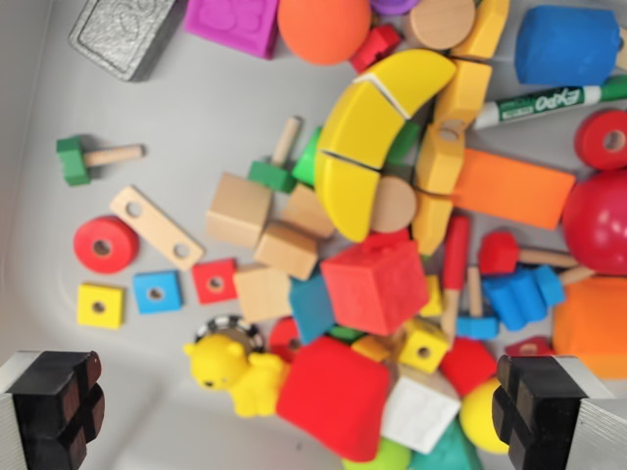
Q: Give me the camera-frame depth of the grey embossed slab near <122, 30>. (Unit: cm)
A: 34.4 centimeters
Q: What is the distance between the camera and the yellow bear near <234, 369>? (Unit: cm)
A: 41.1 centimeters
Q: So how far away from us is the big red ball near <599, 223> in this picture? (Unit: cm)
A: 36.5 centimeters
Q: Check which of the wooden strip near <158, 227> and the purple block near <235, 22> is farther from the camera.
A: the wooden strip
